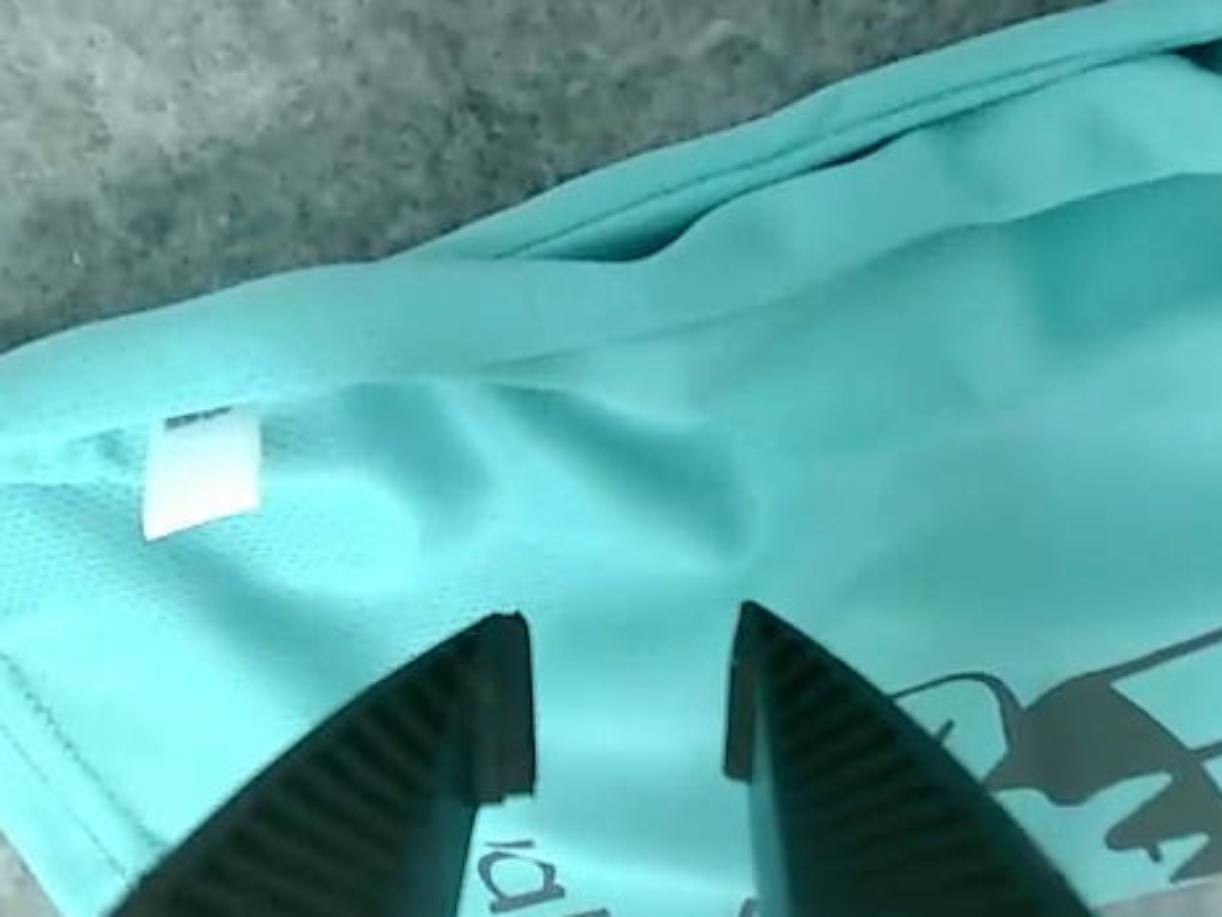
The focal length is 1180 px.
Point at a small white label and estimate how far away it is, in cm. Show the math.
Position in the image: (202, 471)
Opposite edges: (144, 474), (259, 474)
Size in pixels = 259 − 144 = 115 px
Physical size ≈ 1.2 cm
Distance from the camera = focal length × physical size / size in pixels = 1180 × 1.2 / 115 = 12.3 cm
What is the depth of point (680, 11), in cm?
13.6
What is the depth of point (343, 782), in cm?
10.2
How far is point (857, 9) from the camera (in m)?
0.136
